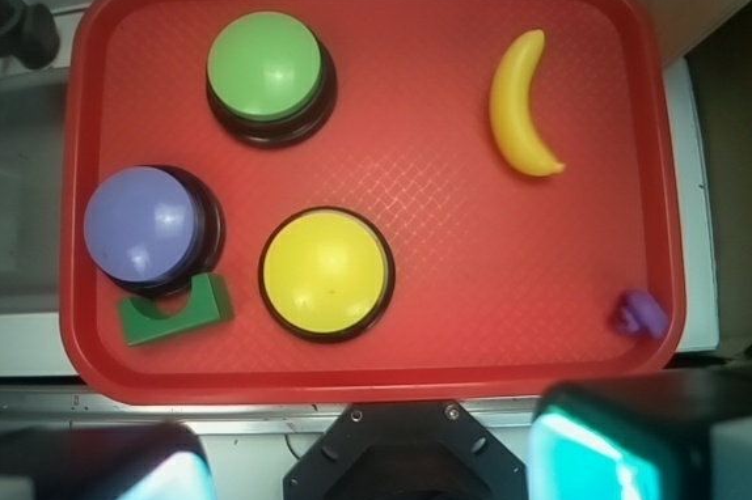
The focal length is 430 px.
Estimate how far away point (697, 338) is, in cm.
28.5
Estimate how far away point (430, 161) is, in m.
0.280
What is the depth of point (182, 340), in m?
0.270
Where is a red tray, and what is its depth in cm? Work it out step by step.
Pixel: (516, 266)
Edges: (65, 189), (674, 184)
Size in the image = sqrt((674 - 65)**2 + (189 - 184)**2) = 609 px
Real size ~ 39.2 cm
Depth = focal length * real size / size in the image = 430 * 39.2 / 609 = 27.7 cm
